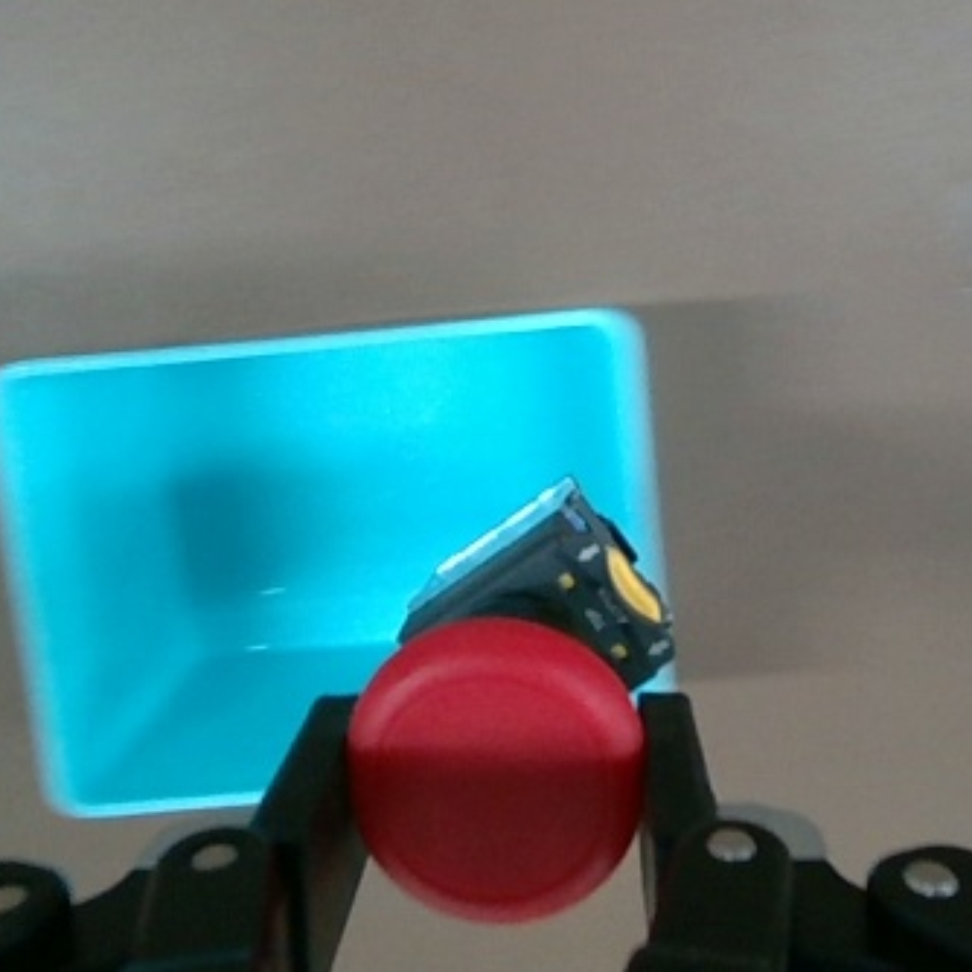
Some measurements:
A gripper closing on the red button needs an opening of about four centimetres.
